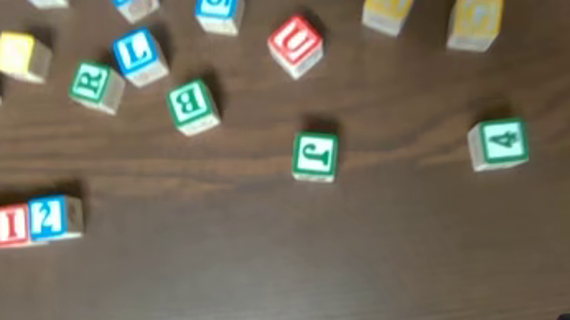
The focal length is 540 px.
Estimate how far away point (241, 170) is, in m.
0.420
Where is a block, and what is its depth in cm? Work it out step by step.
Location: (295, 42)
Edges: (279, 28), (314, 63)
Size in pixels = sqrt((314 - 279)^2 + (63 - 28)^2) = 49 px
Actual size: about 3.7 cm
Depth = focal length * actual size / size in pixels = 540 * 3.7 / 49 = 40.8 cm
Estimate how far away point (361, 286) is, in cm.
39.6
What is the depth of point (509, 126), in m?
0.366
